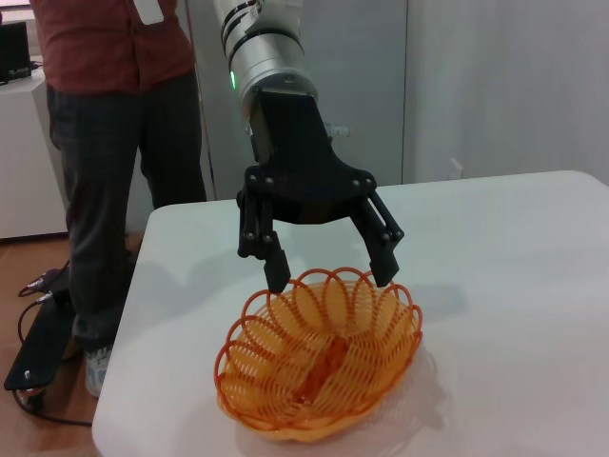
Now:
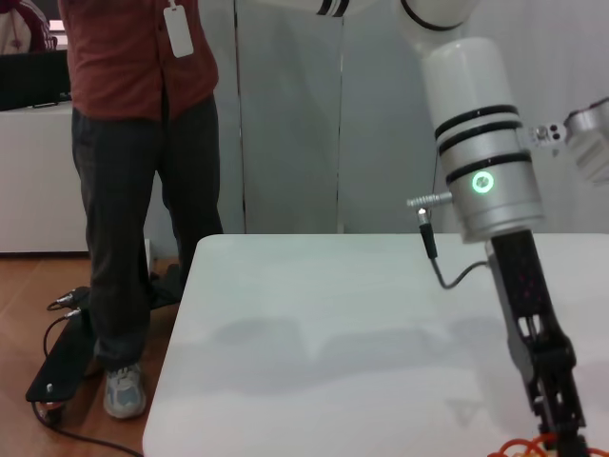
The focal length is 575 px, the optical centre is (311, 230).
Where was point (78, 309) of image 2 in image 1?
[50, 293]
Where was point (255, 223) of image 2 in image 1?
[225, 189]
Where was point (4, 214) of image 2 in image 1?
out of view
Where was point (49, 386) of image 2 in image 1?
[27, 372]
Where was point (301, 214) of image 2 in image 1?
hidden
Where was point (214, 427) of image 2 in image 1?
[168, 402]
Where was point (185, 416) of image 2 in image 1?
[137, 395]
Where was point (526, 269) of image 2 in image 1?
moved
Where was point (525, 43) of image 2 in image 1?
out of view
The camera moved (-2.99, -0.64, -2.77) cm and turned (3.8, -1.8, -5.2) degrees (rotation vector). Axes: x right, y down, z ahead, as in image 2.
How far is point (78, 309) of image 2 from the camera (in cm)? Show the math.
Match in image 1: (50, 293)
Lens distortion: small
Corrected for the turn = (50, 293) rotated by (-3.8, 1.8, 5.2) degrees = (63, 308)
Shift in x = 63 - 78 = -15 px
Pixels from centre = 63 - 311 = -248 px
Depth = (focal length * move right - pixels from centre * move ahead) / shift = (575 * (-2.99) - (-248) * (-2.77)) / (-15) = (-1719.25 - 686.96) / (-15) = -2406.21 / (-15) = 160.4 cm
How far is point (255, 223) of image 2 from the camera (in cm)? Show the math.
Match in image 1: (225, 189)
Lens distortion: small
Corrected for the turn = (225, 189) rotated by (-3.8, 1.8, 5.2) degrees = (246, 220)
Shift in x = 246 - 255 = -9 px, too small to triangulate
Depth by eye ≈ 190.7 cm
